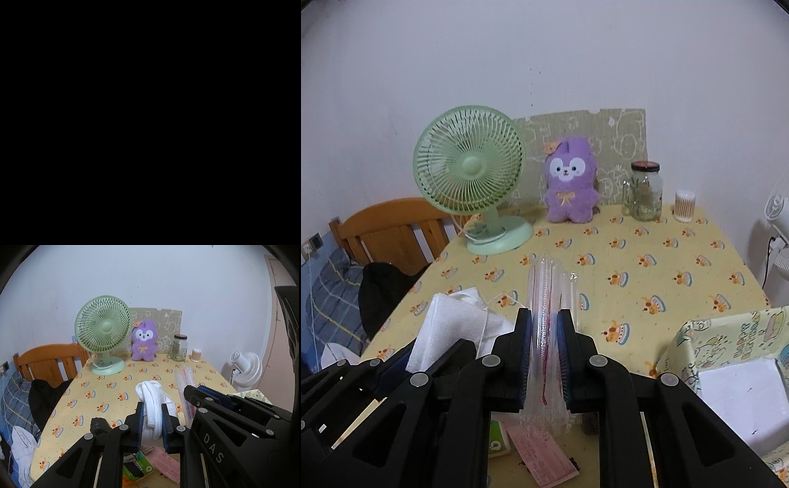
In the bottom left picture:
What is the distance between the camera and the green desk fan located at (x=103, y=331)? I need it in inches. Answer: Approximately 13.6 inches.
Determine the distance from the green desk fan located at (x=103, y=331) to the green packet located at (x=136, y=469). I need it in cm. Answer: Approximately 39.8 centimetres.
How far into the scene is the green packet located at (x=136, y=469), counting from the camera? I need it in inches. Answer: Approximately 6.2 inches.
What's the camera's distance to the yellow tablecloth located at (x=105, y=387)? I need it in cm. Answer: Approximately 40.9 centimetres.
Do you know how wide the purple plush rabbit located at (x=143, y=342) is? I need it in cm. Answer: Approximately 13.1 centimetres.
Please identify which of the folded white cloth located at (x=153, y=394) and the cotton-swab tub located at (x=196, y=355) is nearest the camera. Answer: The folded white cloth.
